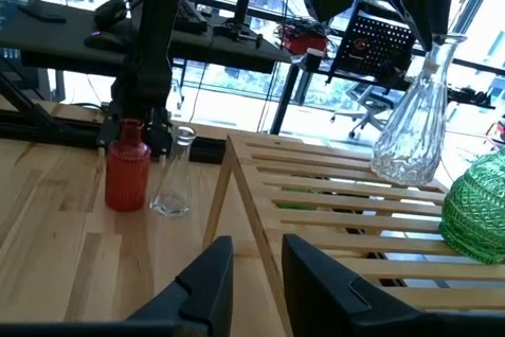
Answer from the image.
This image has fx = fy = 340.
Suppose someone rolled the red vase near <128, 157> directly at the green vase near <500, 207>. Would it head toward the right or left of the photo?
right

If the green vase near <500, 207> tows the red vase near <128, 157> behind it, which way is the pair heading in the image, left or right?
right

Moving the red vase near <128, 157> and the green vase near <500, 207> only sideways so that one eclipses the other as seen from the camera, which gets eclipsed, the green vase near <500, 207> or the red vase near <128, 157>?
the red vase

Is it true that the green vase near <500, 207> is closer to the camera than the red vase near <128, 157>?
yes

